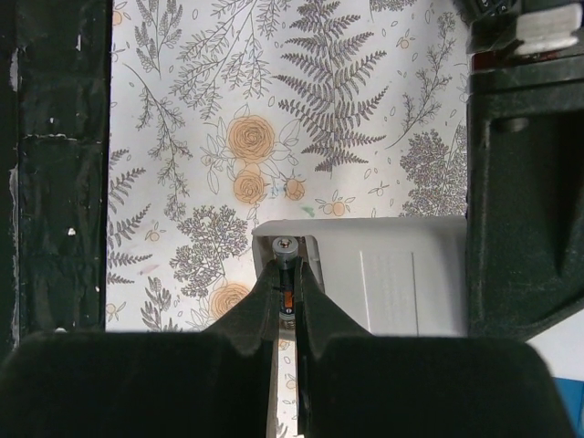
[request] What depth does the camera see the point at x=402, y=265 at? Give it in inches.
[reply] About 4.8 inches.
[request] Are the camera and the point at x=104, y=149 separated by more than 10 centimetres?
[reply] Yes.
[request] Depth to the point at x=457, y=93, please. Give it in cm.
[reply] About 32.6 centimetres.
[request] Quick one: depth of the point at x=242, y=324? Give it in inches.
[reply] About 3.3 inches.
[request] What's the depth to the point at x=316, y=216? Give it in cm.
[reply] About 32.1 centimetres.
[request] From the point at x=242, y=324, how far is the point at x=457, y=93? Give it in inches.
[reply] About 12.8 inches.
